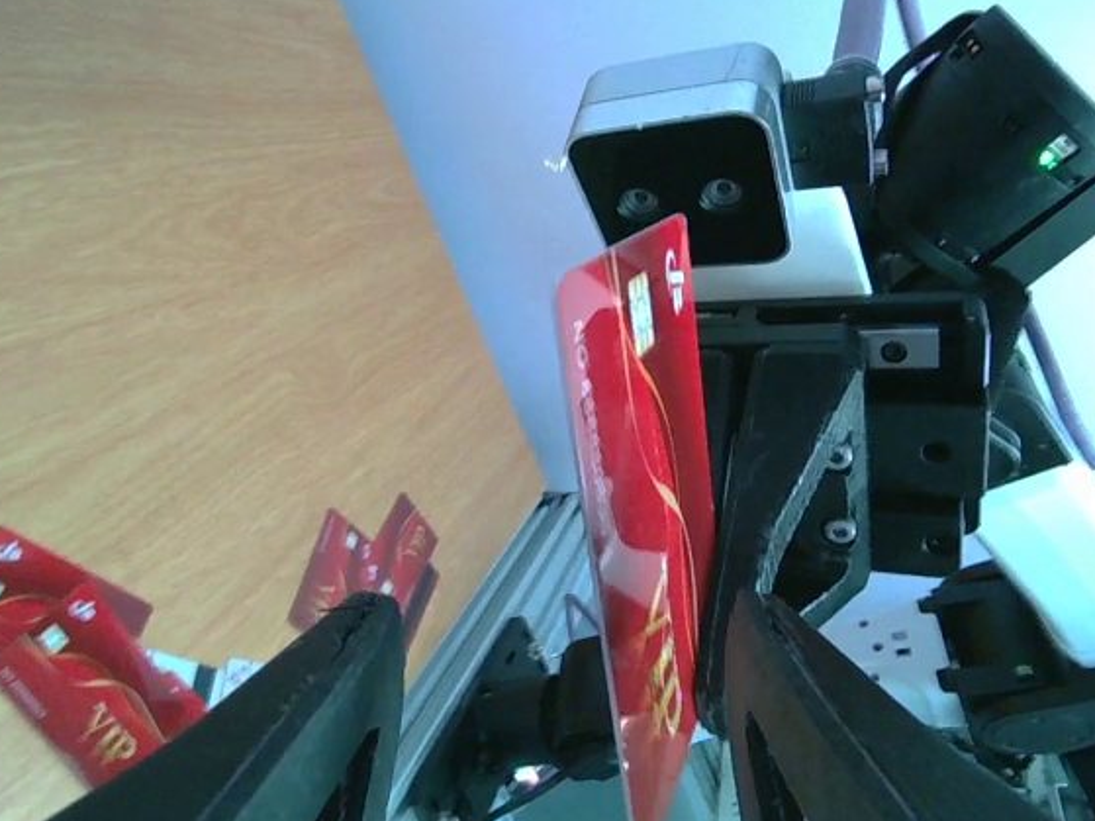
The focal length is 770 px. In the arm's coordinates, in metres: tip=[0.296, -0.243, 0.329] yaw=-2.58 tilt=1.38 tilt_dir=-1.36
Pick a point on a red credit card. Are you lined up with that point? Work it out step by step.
Red credit card: pixel (625, 306)
Going straight down, the gripper lands: left of the picture
Offset right in the picture ≈ -0.017 m, ignoring height (the point only appears right of the landing spot because of the viewpoint)
Offset up in the picture ≈ 0.035 m
Picture right, in the arm's axes = (cos(yaw), sin(yaw)) = (cos(-2.58), sin(-2.58)) = (-0.846, -0.533)
Picture up, in the arm's axes = (-sin(yaw), cos(yaw)) = (0.533, -0.846)
Move = offset right · picture right + offset up · picture up = -0.017 · (-0.846, -0.533) + 0.035 · (0.533, -0.846) = (0.033, -0.021) m
Goal = tip + move = (0.296, -0.243) + (0.033, -0.021) = (0.329, -0.264) m
Distance to move = √(0.033² + (-0.021)²) = 0.039 m
Lined up (within 0.02 m)? 0.039 ≥ 0.02, so no
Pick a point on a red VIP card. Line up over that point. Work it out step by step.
Red VIP card: pixel (81, 678)
Going straight down, the gripper lands: left of the picture
Offset right in the picture ≈ 0.120 m
Offset up in the picture ≈ 0.078 m
Picture right, in the arm's axes = (cos(yaw), sin(yaw)) = (cos(-2.58), sin(-2.58)) = (-0.846, -0.533)
Picture up, in the arm's axes = (-sin(yaw), cos(yaw)) = (0.533, -0.846)
Move = offset right · picture right + offset up · picture up = 0.120 · (-0.846, -0.533) + 0.078 · (0.533, -0.846) = (-0.060, -0.130) m
Goal = tip + move = (0.296, -0.243) + (-0.060, -0.130) = (0.236, -0.373) m
Distance to move = √((-0.060)² + (-0.130)²) = 0.143 m
Already lined up (within 0.02 m)? 0.143 ≥ 0.02, so no
